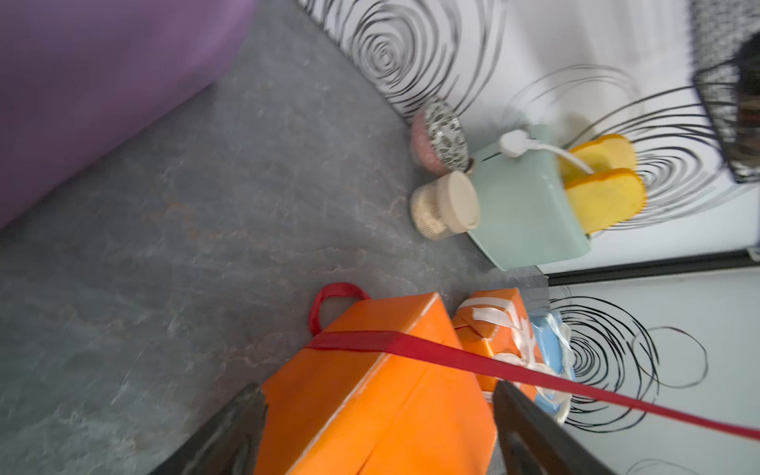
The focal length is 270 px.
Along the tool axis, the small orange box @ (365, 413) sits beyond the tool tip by 31 millimeters.
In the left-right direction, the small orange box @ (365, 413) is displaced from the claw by 7 millimeters left.
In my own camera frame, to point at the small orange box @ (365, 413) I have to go down.
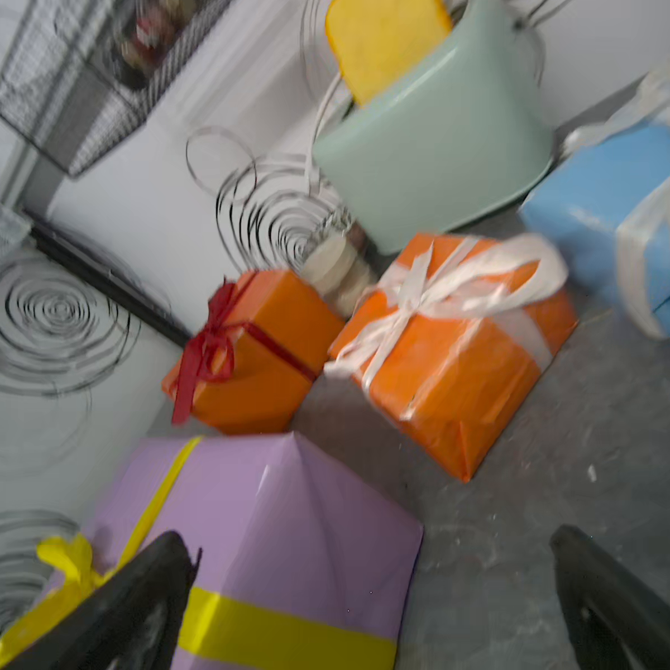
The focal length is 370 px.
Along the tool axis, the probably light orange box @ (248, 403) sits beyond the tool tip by 270 millimeters.
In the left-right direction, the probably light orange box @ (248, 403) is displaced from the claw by 135 millimeters left.
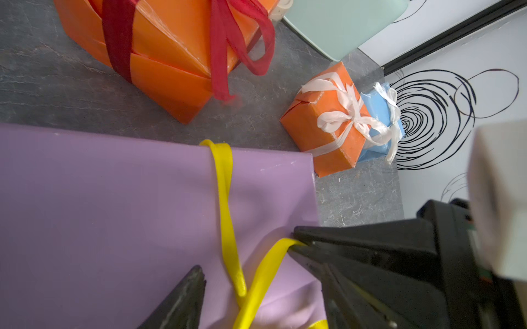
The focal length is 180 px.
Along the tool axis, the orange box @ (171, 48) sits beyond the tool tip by 99 millimeters.
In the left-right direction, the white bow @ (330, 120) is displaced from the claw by 104 millimeters right.
